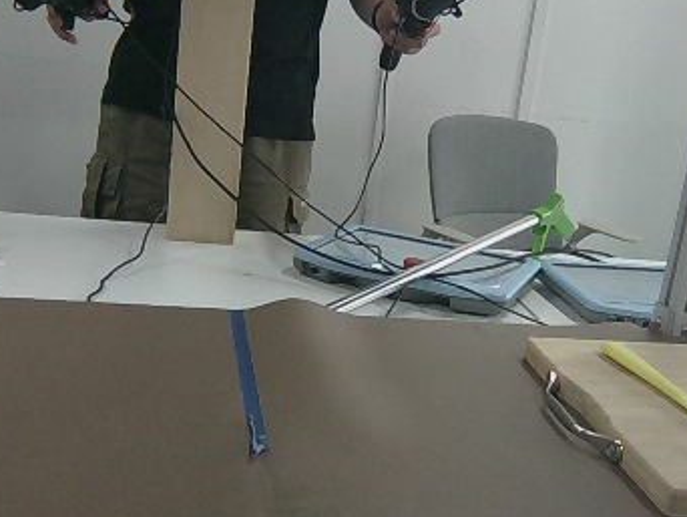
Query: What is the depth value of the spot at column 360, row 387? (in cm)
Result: That's 62.1 cm.
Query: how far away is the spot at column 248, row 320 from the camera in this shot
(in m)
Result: It's roughly 0.721 m from the lens.
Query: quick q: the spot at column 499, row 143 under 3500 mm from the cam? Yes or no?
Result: Yes
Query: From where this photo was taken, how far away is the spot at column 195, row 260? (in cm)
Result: Looks like 125.1 cm.
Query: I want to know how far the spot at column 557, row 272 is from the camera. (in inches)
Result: 50.6 in from the camera.
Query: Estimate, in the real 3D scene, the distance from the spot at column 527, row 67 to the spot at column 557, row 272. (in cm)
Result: Somewhere around 149.5 cm.
